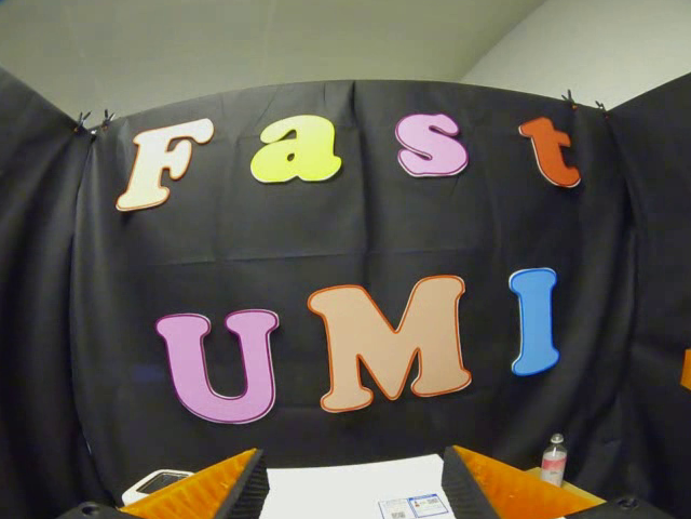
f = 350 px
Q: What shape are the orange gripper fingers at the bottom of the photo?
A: They look roughly triangular, like wedges.
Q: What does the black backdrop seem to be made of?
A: It seems to be made of fabric, with visible creases and folds.
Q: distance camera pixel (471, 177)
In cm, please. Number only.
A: 79.5
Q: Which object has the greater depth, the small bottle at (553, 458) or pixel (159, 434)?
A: pixel (159, 434)
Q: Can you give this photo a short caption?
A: Colourful "Fast UMI" letters on a black backdrop
